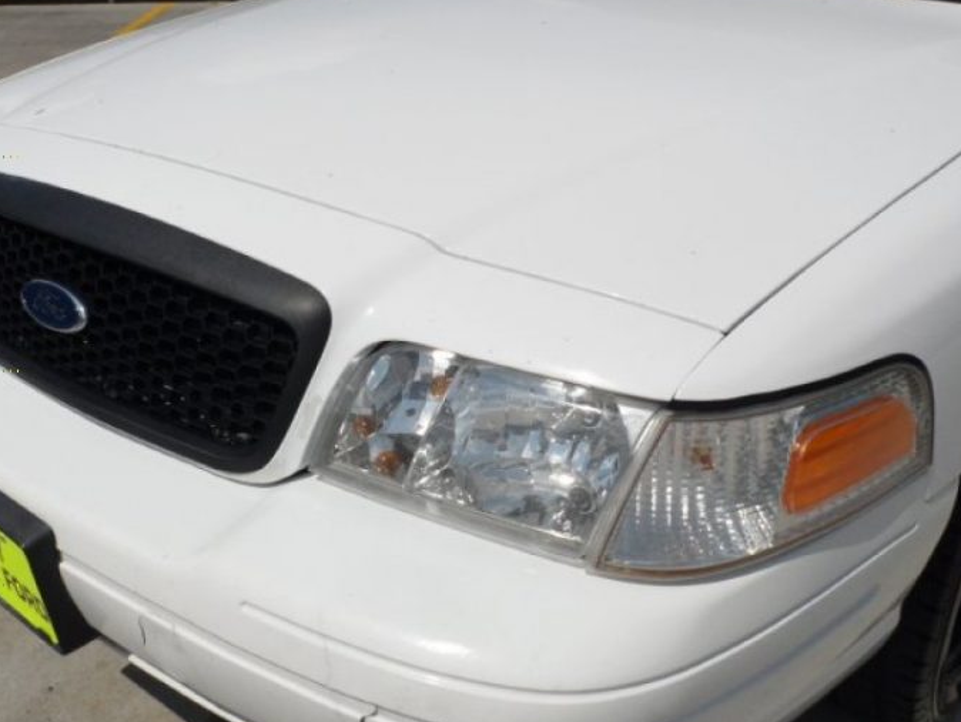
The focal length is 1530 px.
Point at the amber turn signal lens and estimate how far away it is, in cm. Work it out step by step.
Position in the image: (847, 451)
Edges: (783, 492), (910, 410)
Size in the image = sqrt((910 - 783)^2 + (492 - 410)^2) = 151 px
Real size ≈ 16.3 cm
Depth = focal length * real size / size in the image = 1530 * 16.3 / 151 = 165.2 cm
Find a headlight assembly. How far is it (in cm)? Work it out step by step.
Position in the image: (622, 460)
Edges: (318, 443), (917, 473)
Size in the image = sqrt((917 - 318)^2 + (473 - 443)^2) = 600 px
Real size ≈ 63.9 cm
Depth = focal length * real size / size in the image = 1530 * 63.9 / 600 = 162.9 cm
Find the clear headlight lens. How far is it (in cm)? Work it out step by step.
Position in the image: (484, 444)
Edges: (335, 413), (623, 475)
Size in the image = sqrt((623 - 335)^2 + (475 - 413)^2) = 295 px
Real size ≈ 31.9 cm
Depth = focal length * real size / size in the image = 1530 * 31.9 / 295 = 165.4 cm
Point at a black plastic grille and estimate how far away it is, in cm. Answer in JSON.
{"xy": [123, 336], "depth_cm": 188.1}
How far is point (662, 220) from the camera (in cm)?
173.1
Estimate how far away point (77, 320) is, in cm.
192.0
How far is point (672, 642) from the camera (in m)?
1.544
